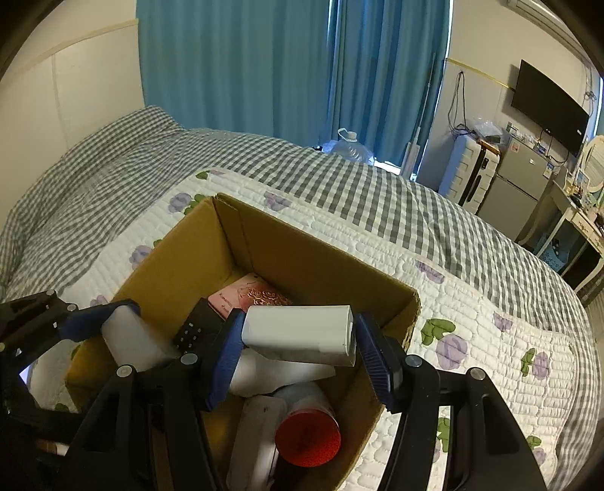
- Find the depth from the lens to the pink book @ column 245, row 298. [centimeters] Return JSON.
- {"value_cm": 23.0}
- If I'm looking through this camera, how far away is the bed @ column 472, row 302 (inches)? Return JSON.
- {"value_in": 9.3}
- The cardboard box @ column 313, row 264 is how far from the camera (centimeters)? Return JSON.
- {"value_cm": 18.1}
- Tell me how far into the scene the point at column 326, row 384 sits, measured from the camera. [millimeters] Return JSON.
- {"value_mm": 178}
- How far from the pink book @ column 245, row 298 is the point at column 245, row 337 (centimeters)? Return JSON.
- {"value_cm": 12.6}
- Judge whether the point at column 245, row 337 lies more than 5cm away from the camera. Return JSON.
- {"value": true}
